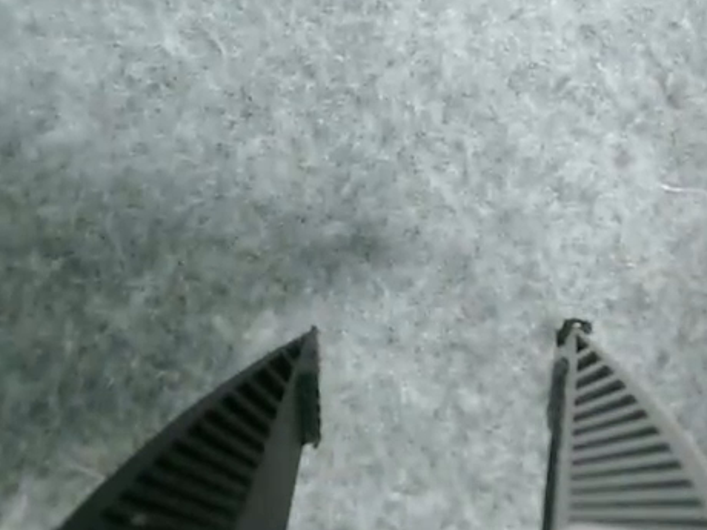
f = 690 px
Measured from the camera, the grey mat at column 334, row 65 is 7 in away.
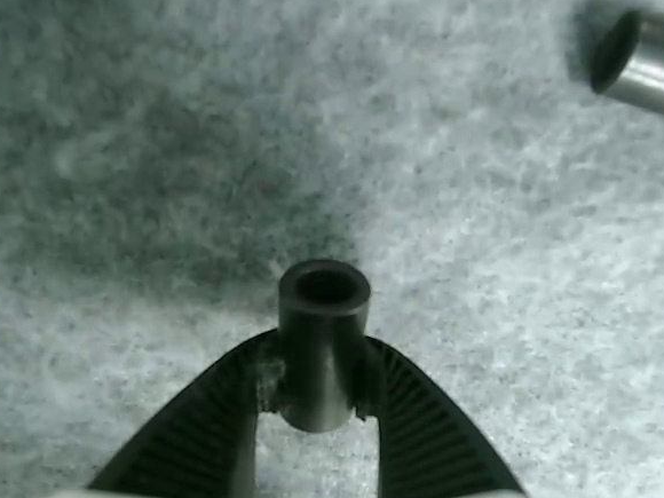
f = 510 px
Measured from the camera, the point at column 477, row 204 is 5 in away.
